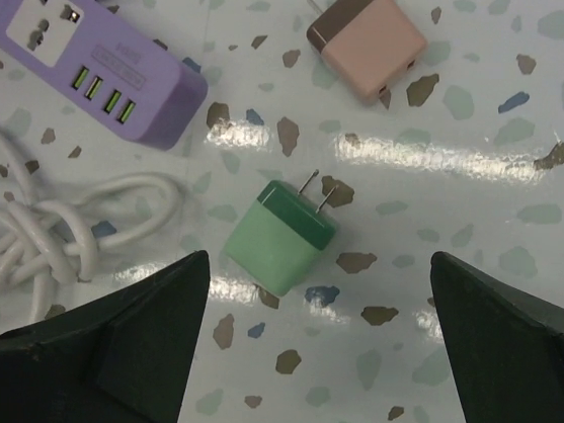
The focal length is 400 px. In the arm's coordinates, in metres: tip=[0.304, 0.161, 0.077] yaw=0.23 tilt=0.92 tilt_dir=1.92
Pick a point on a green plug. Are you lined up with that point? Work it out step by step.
Green plug: at (283, 234)
Spot straight below the gripper: (339, 251)
Offset right in the image: about -0.026 m
Offset up in the image: about 0.009 m
Image right, in the arm's axes = (cos(yaw), sin(yaw)) = (cos(0.23), sin(0.23)) = (0.974, 0.228)
Image up, in the arm's axes = (-sin(yaw), cos(yaw)) = (-0.228, 0.974)
Move = offset right * image right + offset up * image up = -0.026 * (0.974, 0.228) + 0.009 * (-0.228, 0.974) = (-0.027, 0.003) m
Target = tip + move = (0.304, 0.161) + (-0.027, 0.003) = (0.277, 0.164) m
Distance to move = sqrt((-0.027)^2 + 0.003^2) = 0.027 m
Lined up (within 0.02 m)? 0.027 >= 0.02, so no
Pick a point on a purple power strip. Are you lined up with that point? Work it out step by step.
Purple power strip: at (92, 57)
Spot straight below the gripper: (339, 251)
Offset right in the image: about -0.121 m
Offset up in the image: about 0.099 m
Image right, in the arm's axes = (cos(yaw), sin(yaw)) = (cos(0.23), sin(0.23)) = (0.974, 0.228)
Image up, in the arm's axes = (-sin(yaw), cos(yaw)) = (-0.228, 0.974)
Move = offset right * image right + offset up * image up = -0.121 * (0.974, 0.228) + 0.099 * (-0.228, 0.974) = (-0.140, 0.069) m
Target = tip + move = (0.304, 0.161) + (-0.140, 0.069) = (0.164, 0.230) m
Distance to move = sqrt((-0.140)^2 + 0.069^2) = 0.156 m
Lined up (within 0.02 m)? 0.156 >= 0.02, so no
